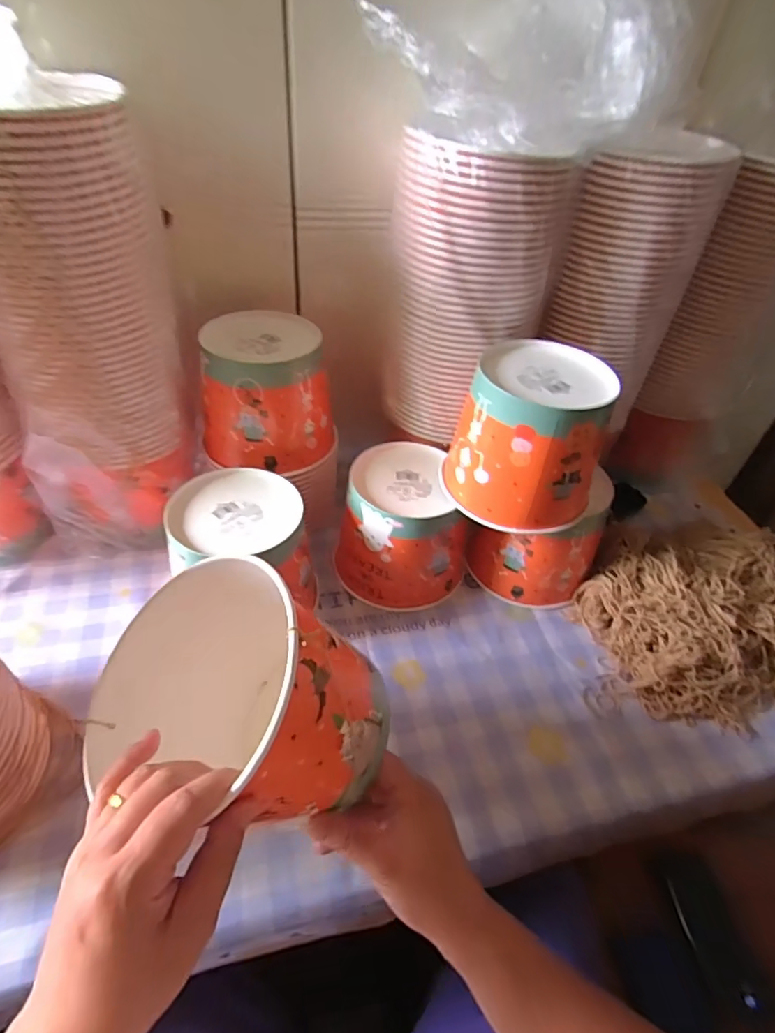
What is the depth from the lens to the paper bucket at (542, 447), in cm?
53.8
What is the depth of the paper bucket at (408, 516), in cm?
63.2
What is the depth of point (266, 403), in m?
0.559
